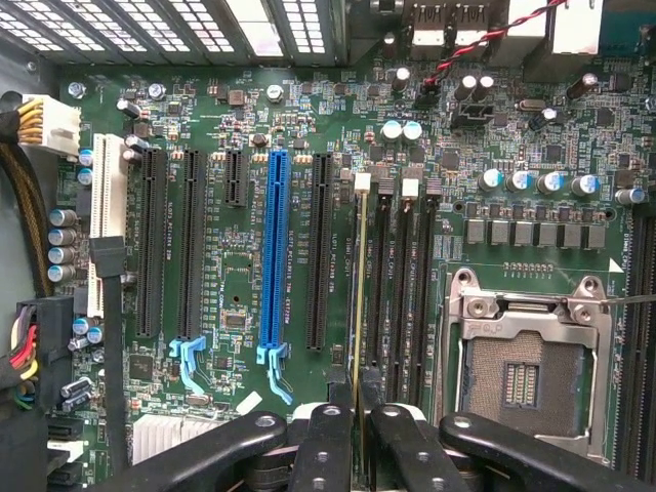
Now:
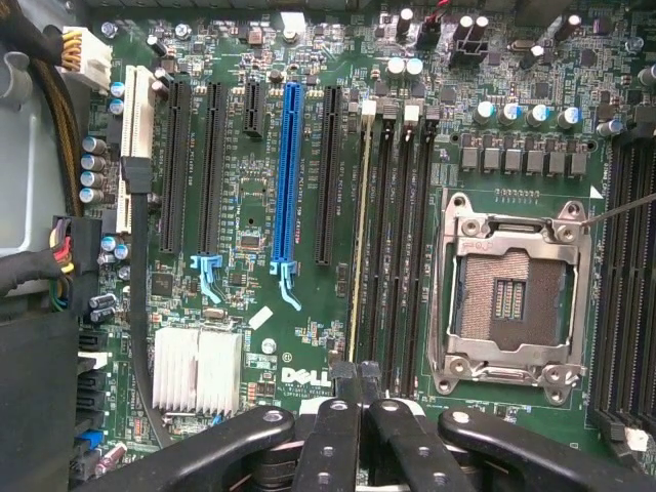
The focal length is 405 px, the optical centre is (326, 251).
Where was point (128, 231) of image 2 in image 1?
[101, 315]
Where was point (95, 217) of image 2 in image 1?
[67, 295]
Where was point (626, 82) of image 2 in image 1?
[647, 144]
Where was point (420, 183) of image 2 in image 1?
[421, 259]
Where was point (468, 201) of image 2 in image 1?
[475, 277]
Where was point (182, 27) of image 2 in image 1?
[156, 86]
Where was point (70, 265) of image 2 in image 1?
[33, 366]
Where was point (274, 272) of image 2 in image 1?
[261, 361]
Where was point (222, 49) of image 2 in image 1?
[201, 110]
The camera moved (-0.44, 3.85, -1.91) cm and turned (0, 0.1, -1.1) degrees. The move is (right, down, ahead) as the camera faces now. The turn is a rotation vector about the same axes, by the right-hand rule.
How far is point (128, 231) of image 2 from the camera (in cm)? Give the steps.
In image 1: (101, 315)
Lens distortion: small
With the camera's turn undone = (101, 315) rotated by (0, -0.1, 1.1) degrees = (99, 311)
Shift in y = 311 - 231 = 80 px
Pixels from centre = 311 - 251 = 60 px
Depth = (focal length * move down - pixels from centre * move ahead) / shift = (405 * 3.85 - 60 * (-1.91)) / 80 = (1559.25 - (-114.6)) / 80 = 1673.85 / 80 = 20.9 cm
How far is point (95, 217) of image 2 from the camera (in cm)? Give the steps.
In image 1: (67, 295)
Lens distortion: small
With the camera's turn undone = (67, 295) rotated by (0, -0.1, 1.1) degrees = (65, 290)
Shift in y = 290 - 217 = 73 px
Pixels from centre = 290 - 251 = 39 px
Depth = (focal length * move down - pixels from centre * move ahead) / shift = (405 * 3.85 - 39 * (-1.91)) / 73 = (1559.25 - (-74.49)) / 73 = 1633.74 / 73 = 22.4 cm
